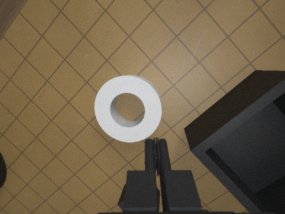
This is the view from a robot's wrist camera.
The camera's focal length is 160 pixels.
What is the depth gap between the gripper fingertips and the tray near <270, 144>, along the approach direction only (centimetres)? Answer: It's 1.3 centimetres.
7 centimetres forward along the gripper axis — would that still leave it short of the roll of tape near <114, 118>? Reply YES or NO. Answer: NO.
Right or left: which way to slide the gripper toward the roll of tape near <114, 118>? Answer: I'd say left.
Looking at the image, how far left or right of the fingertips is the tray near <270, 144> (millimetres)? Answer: I'd say 109 millimetres right.
